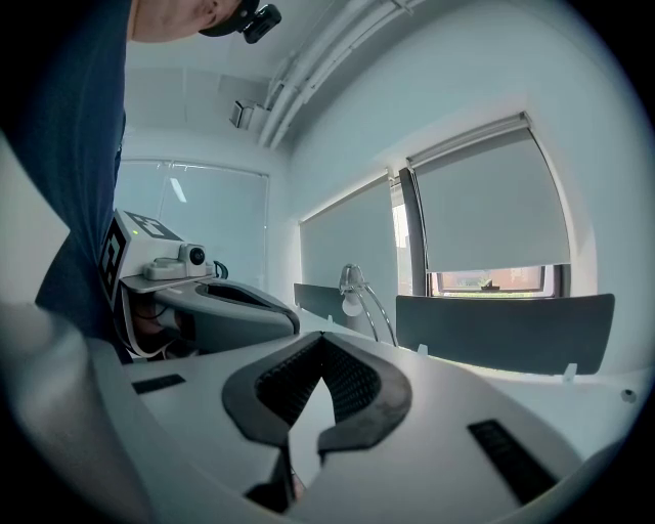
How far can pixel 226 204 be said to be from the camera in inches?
57.57

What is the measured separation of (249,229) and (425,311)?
1.73 meters

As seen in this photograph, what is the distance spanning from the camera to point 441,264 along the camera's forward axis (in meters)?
0.68

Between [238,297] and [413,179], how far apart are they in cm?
102.5

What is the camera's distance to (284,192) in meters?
1.81

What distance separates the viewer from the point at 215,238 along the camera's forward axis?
1.40 meters

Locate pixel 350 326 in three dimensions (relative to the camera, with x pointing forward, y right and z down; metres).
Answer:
(0.957, 0.155, 0.444)

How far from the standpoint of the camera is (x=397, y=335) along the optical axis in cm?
61.2

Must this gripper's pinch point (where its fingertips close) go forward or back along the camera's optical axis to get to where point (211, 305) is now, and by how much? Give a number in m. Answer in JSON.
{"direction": "back", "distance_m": 0.026}

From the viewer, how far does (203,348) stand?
73mm

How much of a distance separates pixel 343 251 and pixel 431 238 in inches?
25.21

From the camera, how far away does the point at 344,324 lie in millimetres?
945

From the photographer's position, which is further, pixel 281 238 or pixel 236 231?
pixel 281 238

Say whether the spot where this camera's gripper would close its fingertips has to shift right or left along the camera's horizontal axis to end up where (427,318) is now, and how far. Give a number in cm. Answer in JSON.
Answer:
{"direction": "right", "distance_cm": 39.2}

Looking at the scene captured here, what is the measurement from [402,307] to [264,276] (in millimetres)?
1468

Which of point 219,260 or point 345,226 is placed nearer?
point 345,226

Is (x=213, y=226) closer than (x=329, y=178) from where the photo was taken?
No

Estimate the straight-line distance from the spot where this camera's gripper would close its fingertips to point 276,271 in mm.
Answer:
1719

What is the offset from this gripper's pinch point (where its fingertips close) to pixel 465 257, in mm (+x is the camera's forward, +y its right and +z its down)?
(478, 657, -61)

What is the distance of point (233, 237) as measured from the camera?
1.50 metres

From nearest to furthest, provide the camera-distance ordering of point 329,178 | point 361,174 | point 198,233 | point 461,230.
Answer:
point 461,230 → point 361,174 → point 329,178 → point 198,233

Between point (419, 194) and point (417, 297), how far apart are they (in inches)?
23.24

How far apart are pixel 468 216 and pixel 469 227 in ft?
0.18

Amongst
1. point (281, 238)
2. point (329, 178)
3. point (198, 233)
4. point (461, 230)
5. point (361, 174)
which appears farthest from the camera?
point (281, 238)

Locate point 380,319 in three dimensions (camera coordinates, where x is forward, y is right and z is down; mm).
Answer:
(895, 331, 377)

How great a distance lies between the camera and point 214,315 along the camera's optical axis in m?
0.08

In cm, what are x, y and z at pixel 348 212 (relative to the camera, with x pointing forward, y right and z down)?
(117.0, 16.9, -36.5)
